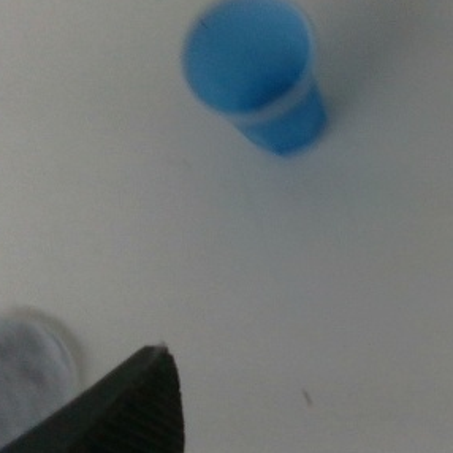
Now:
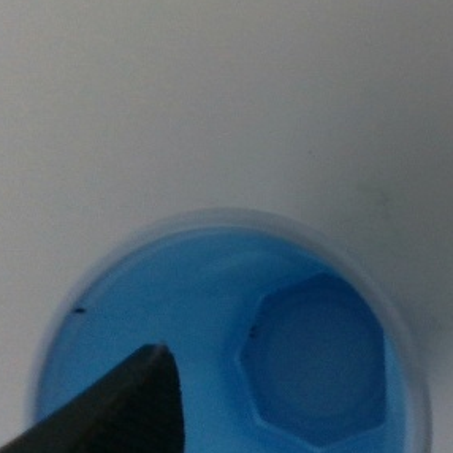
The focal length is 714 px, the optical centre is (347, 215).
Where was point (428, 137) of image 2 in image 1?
[341, 32]
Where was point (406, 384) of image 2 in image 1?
[320, 127]
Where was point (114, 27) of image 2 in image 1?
out of view
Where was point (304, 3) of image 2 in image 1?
out of view
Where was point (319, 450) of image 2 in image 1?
[280, 153]
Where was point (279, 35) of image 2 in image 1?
out of view
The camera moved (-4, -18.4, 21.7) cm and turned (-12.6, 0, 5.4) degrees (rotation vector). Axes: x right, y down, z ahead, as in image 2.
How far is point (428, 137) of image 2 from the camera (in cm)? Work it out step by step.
Match in image 1: (341, 32)
Lens distortion: small
Without the rotation = (341, 32) rotated by (12.6, 0, -5.4) degrees = (314, -147)
Shift in y = -147 - 137 = -284 px
Pixels from centre = -147 - 215 = -362 px
Depth = (focal length * move down - pixels from centre * move ahead) / shift = (714 * (-18.4) - (-362) * 21.7) / (-284) = (-13137.6 - (-7855.4)) / (-284) = -5282.2 / (-284) = 18.6 cm
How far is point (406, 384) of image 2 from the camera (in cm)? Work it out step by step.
Match in image 1: (320, 127)
Lens distortion: small
Without the rotation = (320, 127) rotated by (12.6, 0, -5.4) degrees = (302, -36)
Shift in y = -36 - 384 = -420 px
Pixels from centre = -36 - 215 = -251 px
Depth = (focal length * move down - pixels from centre * move ahead) / shift = (714 * (-18.4) - (-251) * 21.7) / (-420) = (-13137.6 - (-5446.7)) / (-420) = -7690.9 / (-420) = 18.3 cm
